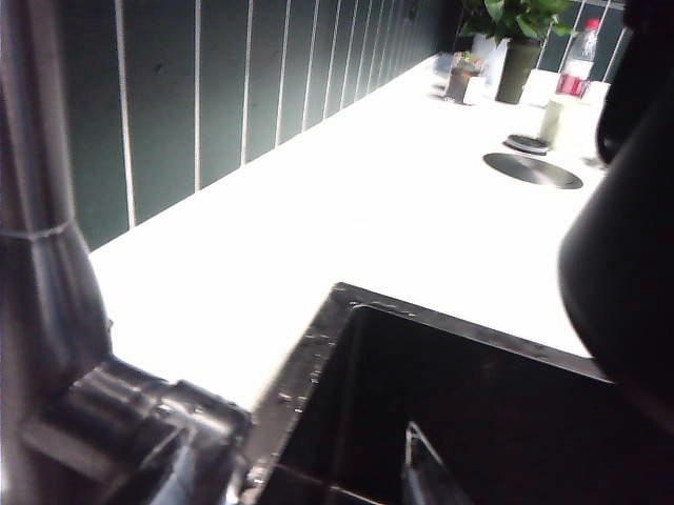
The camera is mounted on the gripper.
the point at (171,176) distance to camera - 35.3 centimeters
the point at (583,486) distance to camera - 38.6 centimeters
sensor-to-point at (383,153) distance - 75.8 centimeters
